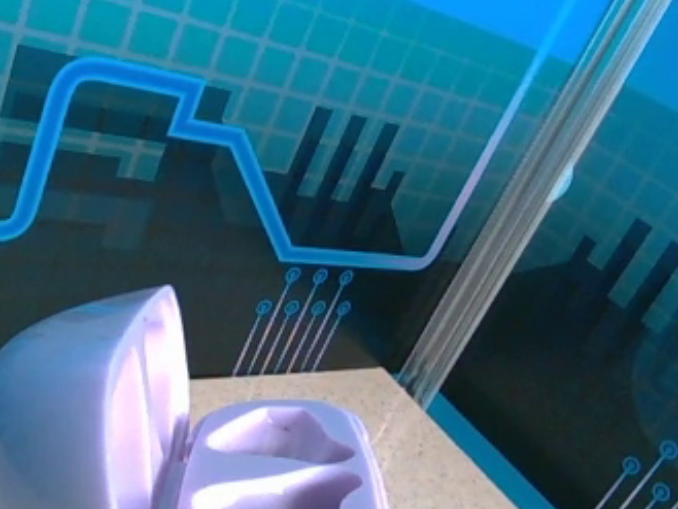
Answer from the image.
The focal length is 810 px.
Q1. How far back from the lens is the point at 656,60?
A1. about 83.6 cm

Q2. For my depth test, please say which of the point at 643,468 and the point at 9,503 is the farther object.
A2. the point at 643,468

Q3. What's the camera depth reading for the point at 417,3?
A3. about 69.4 cm

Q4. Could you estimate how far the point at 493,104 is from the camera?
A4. about 82.6 cm

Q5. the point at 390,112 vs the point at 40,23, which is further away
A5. the point at 390,112

